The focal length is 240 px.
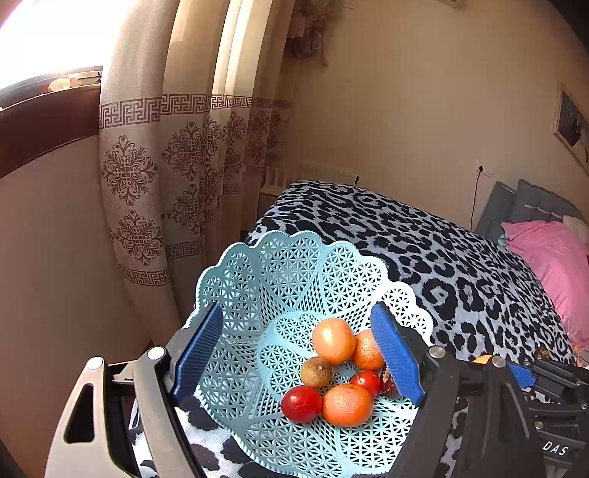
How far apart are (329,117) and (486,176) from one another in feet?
4.310

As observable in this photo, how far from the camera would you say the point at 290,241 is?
22.5 cm

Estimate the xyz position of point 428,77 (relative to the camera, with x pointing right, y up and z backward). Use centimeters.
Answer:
(92.6, 113.2, -114.3)

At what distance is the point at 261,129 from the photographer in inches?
45.99

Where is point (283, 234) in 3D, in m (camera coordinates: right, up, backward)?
(-0.010, 0.004, -0.218)

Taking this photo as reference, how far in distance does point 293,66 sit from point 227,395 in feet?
5.556

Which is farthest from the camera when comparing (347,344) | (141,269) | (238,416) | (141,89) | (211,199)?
(211,199)

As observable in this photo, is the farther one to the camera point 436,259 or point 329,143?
point 329,143

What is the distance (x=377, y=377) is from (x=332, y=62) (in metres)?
1.712

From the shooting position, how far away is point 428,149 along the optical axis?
1397 millimetres

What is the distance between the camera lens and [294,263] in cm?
23.1

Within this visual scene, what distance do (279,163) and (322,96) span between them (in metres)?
0.583

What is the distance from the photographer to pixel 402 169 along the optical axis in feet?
4.968

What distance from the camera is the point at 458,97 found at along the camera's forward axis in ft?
3.752

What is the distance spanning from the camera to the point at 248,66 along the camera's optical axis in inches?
28.44

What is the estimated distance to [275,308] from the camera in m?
0.215

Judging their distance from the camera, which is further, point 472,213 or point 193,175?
point 472,213

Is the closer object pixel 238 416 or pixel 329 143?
pixel 238 416

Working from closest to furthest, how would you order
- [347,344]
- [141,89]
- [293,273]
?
1. [347,344]
2. [293,273]
3. [141,89]

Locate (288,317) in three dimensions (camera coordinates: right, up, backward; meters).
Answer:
(-0.005, -0.074, -0.215)

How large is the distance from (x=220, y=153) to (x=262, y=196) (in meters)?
0.820

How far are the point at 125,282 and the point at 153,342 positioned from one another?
12.64 inches

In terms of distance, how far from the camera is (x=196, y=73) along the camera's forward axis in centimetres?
40.3
